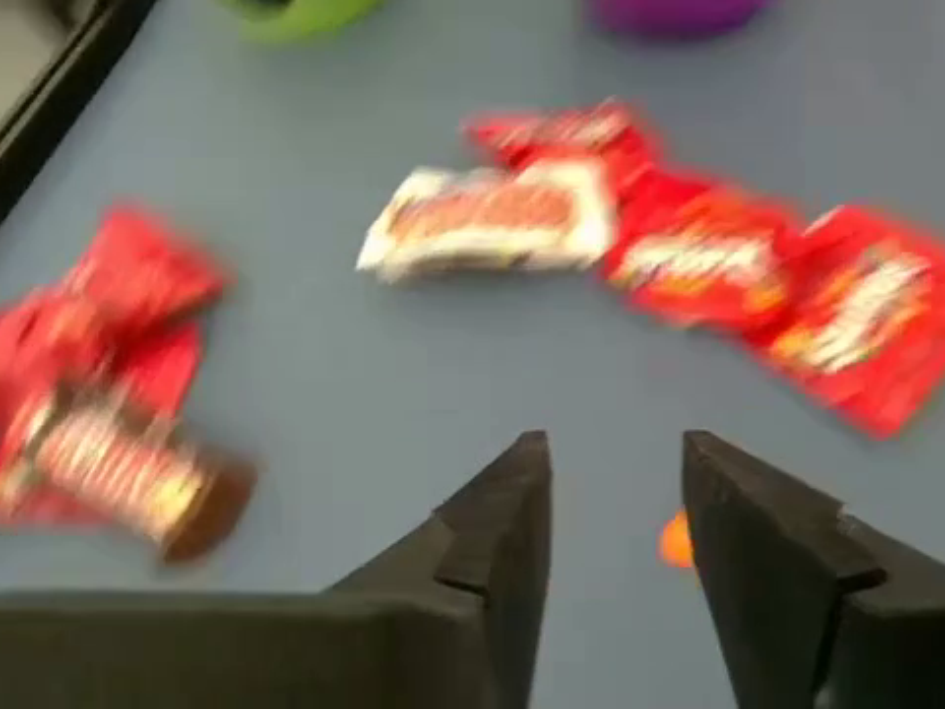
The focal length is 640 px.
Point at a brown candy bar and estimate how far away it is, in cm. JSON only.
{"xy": [109, 451], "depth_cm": 22.3}
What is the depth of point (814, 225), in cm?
26.0
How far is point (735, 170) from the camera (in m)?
0.283
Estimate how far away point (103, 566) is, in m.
0.222
